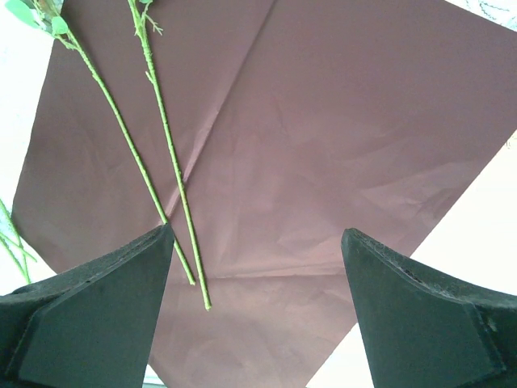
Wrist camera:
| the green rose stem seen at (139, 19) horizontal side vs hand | left |
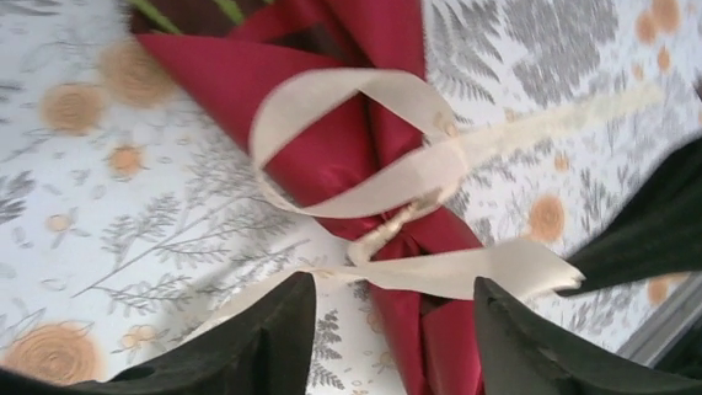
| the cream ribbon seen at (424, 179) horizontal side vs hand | right |
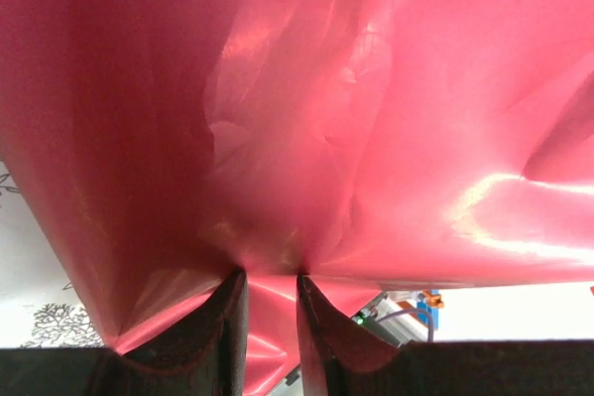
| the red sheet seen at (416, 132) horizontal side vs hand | right |
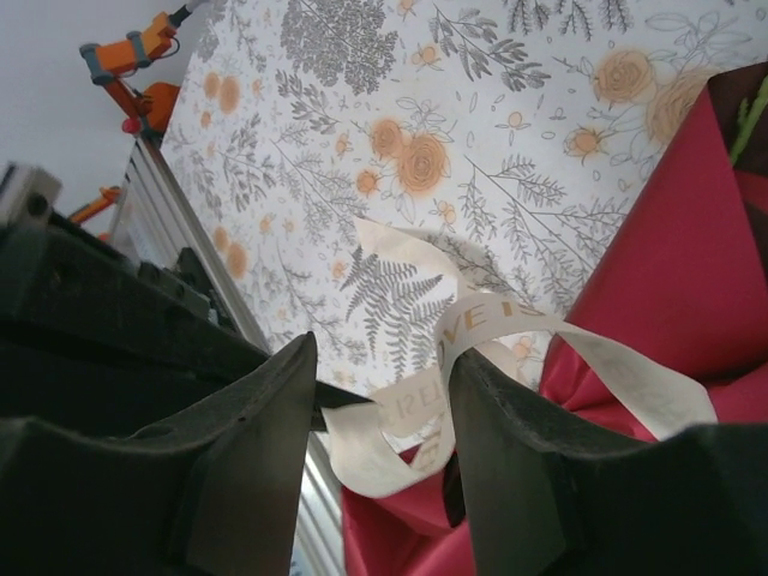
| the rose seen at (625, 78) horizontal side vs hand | right |
